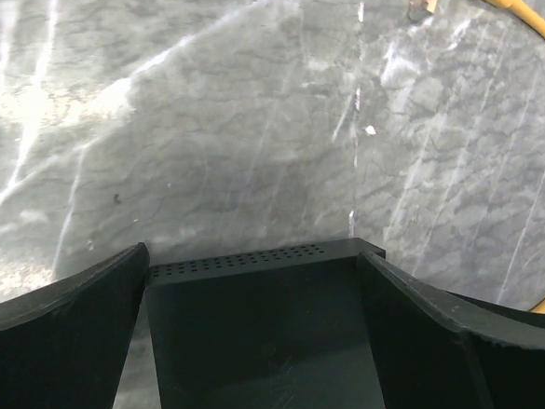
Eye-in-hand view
I want to know how far point (x=426, y=115) is from point (x=197, y=293). Use m.
0.154 m
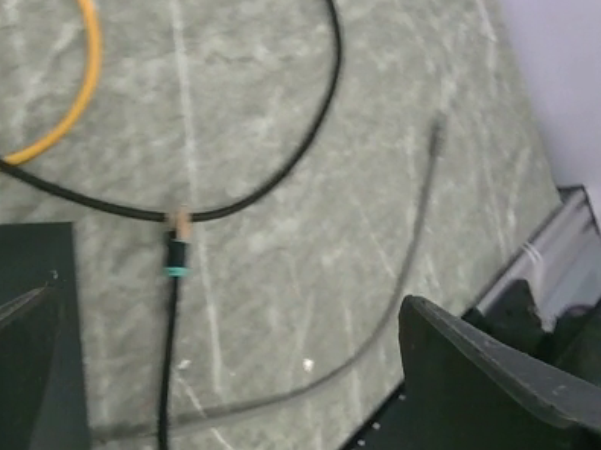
I want to know how far point (x=306, y=272) is from point (x=262, y=437). Use m.
0.123 m
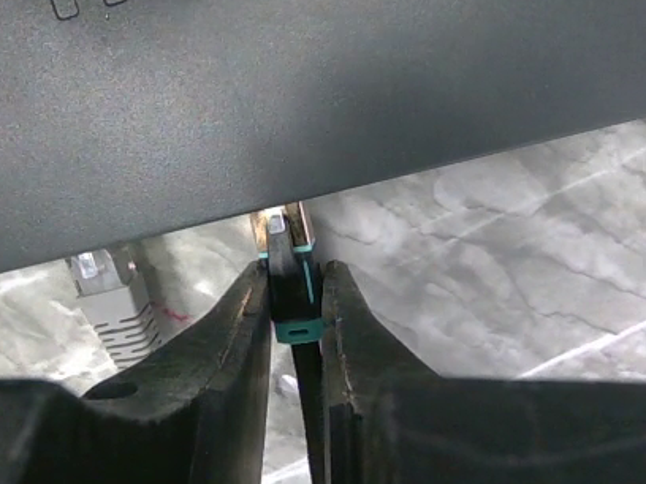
I want to know how far point (x=307, y=73) is from point (x=360, y=182). Use m.
0.023 m
